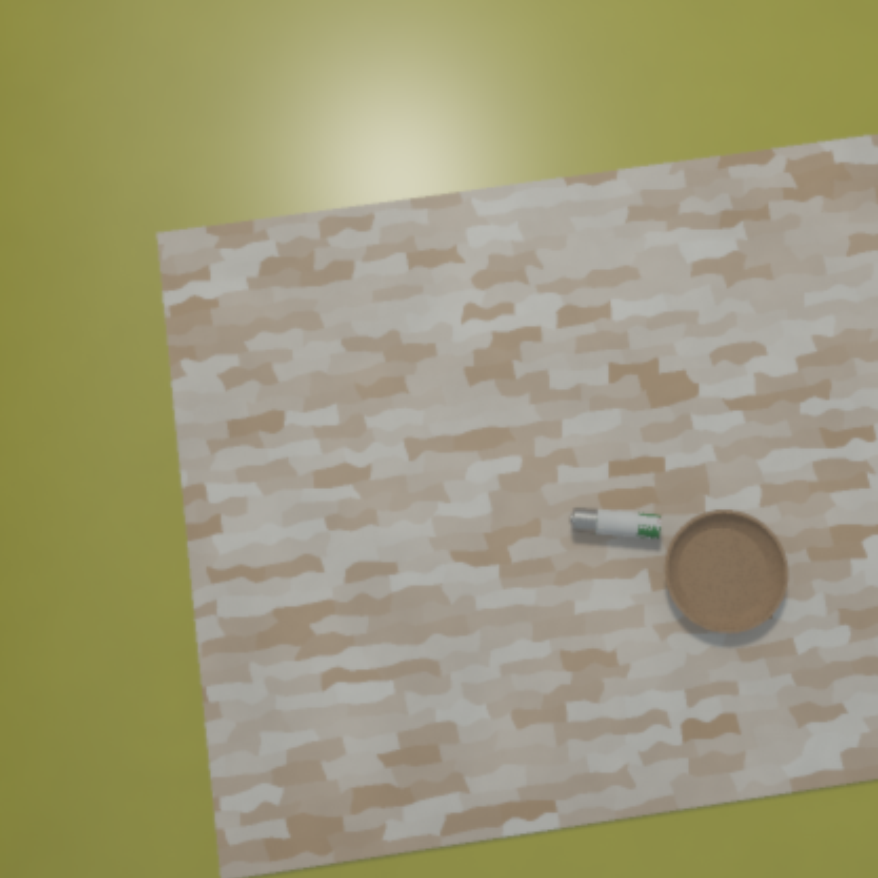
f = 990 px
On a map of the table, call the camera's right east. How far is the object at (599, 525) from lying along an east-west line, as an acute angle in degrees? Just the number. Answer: 6
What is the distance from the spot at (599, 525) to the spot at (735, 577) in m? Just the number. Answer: 0.08
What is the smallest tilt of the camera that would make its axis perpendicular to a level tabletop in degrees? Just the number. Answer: 14
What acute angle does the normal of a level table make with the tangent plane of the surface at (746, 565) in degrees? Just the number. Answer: 90
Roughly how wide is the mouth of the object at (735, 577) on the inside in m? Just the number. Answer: 0.07
